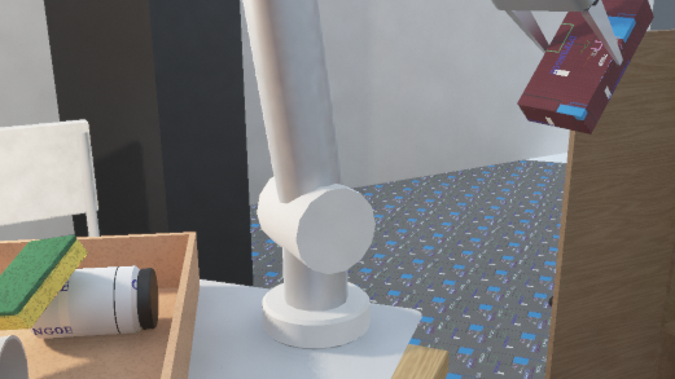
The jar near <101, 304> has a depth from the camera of 754 mm.
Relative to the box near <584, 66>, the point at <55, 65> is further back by 1351 mm.
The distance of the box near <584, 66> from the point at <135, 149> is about 1617 mm.
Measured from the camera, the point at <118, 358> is 740 mm away.
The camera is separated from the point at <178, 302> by 706 mm.
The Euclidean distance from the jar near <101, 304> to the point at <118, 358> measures 61 mm.
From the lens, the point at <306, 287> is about 769 mm away.
